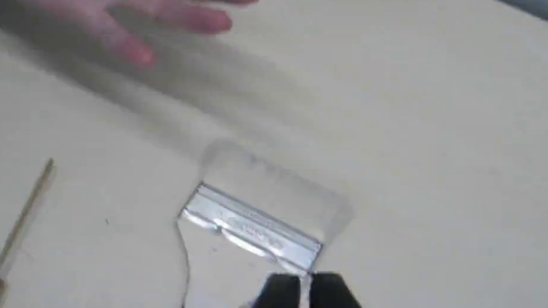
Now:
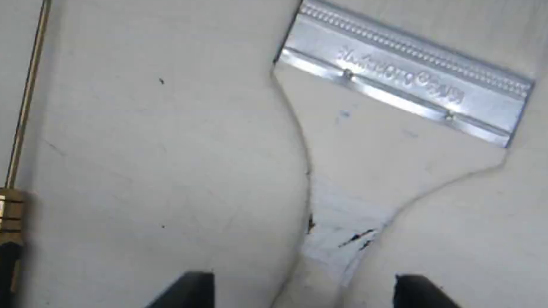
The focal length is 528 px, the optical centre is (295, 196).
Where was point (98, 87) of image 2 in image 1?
[65, 219]
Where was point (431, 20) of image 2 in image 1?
[269, 204]
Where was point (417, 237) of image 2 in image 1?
out of view
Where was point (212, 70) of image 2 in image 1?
[138, 217]
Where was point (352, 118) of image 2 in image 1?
[217, 252]
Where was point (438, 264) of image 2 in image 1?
out of view
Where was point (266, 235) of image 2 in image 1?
out of view
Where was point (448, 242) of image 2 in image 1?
out of view
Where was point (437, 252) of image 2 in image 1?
out of view
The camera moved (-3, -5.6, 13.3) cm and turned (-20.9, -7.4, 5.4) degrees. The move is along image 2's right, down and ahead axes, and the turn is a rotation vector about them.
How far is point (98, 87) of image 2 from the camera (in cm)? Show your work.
In image 1: (65, 219)
Lens distortion: small
With the camera's turn undone = (65, 219) rotated by (20.9, 7.4, -5.4) degrees = (129, 43)
Shift in y = 43 − 87 = -44 px
Pixels from centre = 43 − 196 = -153 px
Depth = (focal length × move down − pixels from centre × move ahead) ÷ shift = (528 × (-5.6) − (-153) × 13.3) ÷ (-44) = (-2956.8 − (-2034.9)) ÷ (-44) = -921.9 ÷ (-44) = 21.0 cm
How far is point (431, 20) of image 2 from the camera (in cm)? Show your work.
In image 1: (269, 204)
Lens distortion: small
With the camera's turn undone = (269, 204) rotated by (20.9, 7.4, -5.4) degrees = (330, 3)
Shift in x = 330 − 431 = -101 px
Pixels from centre = 330 − 295 = 35 px
Depth = (focal length × move right − pixels from centre × move ahead) ÷ shift = (528 × (-3) − 35 × 13.3) ÷ (-101) = (-1584 − 465.5) ÷ (-101) = -2049.5 ÷ (-101) = 20.3 cm
